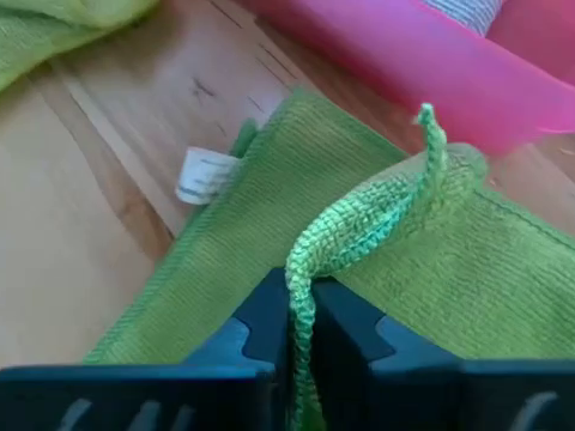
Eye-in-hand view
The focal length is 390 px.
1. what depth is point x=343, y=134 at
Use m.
~0.156 metres
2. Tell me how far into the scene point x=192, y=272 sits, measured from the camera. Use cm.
~15.6 centimetres
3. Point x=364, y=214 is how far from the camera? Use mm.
~100 millimetres
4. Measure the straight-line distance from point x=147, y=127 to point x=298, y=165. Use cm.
~7.3 centimetres
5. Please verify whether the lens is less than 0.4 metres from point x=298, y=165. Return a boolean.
True
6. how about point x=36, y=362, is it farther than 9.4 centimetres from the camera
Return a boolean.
True
